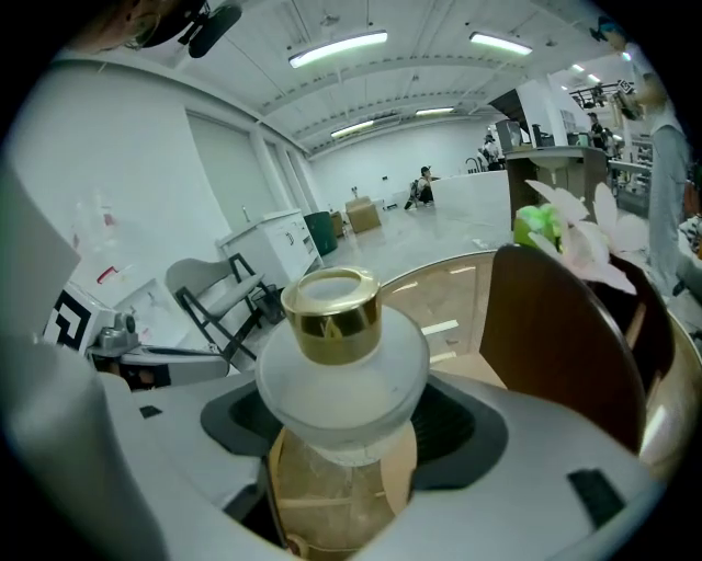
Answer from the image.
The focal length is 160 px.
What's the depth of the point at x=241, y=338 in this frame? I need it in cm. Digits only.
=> 125.2
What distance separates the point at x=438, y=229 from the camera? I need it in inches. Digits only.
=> 75.4
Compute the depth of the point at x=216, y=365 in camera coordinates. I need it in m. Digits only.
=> 0.127
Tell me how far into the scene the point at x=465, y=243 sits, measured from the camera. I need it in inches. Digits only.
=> 52.6
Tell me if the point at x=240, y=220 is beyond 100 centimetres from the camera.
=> Yep.
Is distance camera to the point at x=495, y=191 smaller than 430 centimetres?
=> Yep.
